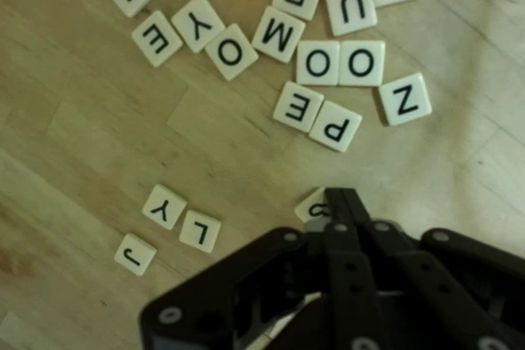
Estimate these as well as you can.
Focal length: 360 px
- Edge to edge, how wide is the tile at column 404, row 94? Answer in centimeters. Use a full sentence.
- The estimated width of the tile at column 404, row 94 is 1.9 cm.
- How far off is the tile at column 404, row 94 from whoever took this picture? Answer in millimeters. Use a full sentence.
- Looking through the camera, the tile at column 404, row 94 is about 156 mm away.
